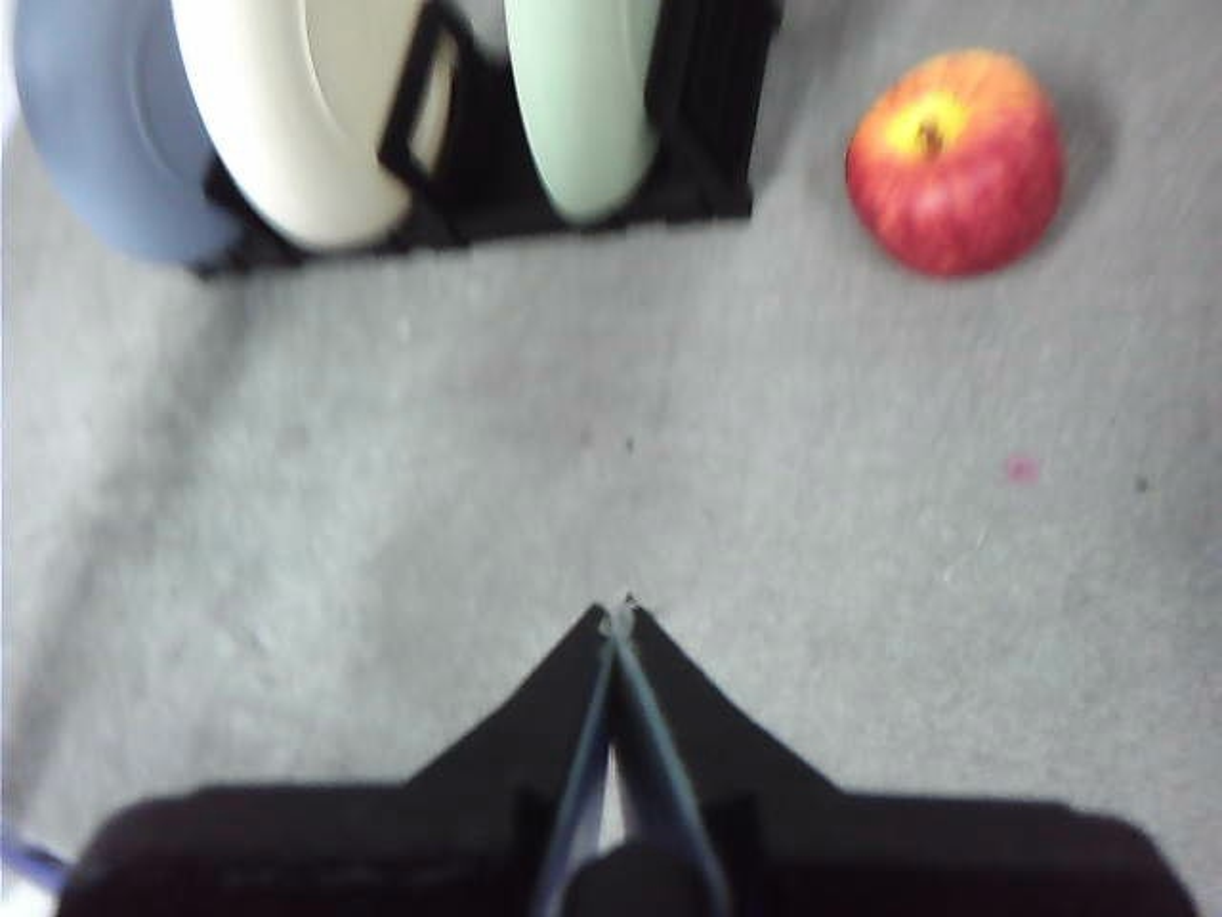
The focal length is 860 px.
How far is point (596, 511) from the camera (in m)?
0.384
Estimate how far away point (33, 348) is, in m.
0.689
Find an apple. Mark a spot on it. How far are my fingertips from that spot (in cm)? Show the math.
Where the fingertips would meet: pixel (625, 621), depth: about 13.4 cm
Apple: pixel (955, 163), depth: about 28.5 cm
Forward = object depth - fingertip depth = 28.5 - 13.4 = 15.1 cm
Right of the fingertips: about 10.9 cm
Down from the fingertips: about -12.2 cm
Distance = sqrt(forward^2 + right^2 + down^2) = sqrt(15.1^2 + 10.9^2 + (-12.2)^2) = 22.3 cm
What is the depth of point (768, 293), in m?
0.377
